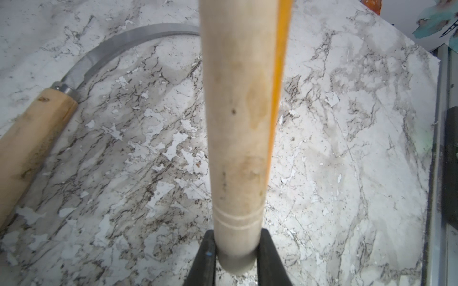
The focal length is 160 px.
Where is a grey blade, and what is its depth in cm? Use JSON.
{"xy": [121, 42], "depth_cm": 16.9}
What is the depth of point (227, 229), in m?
0.06
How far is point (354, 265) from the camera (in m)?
0.14
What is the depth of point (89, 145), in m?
0.13
